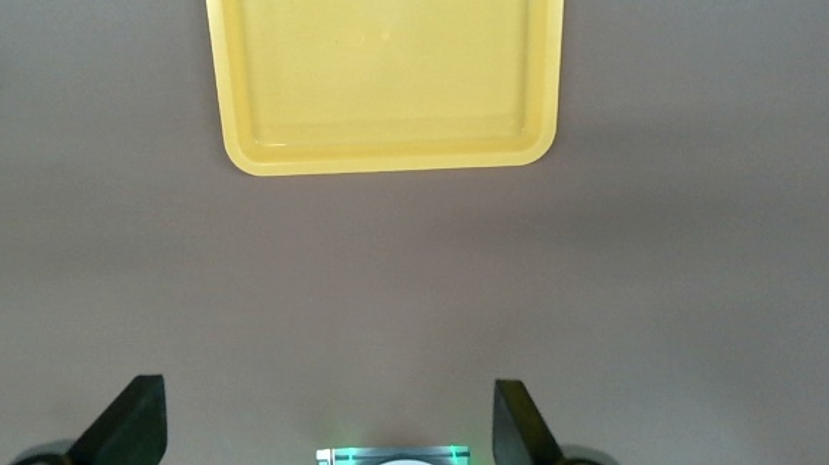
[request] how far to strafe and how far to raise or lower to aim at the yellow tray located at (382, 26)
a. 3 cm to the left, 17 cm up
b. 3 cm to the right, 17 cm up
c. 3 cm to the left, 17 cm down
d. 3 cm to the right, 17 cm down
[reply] b
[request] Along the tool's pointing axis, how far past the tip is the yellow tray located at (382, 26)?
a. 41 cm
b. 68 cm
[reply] a
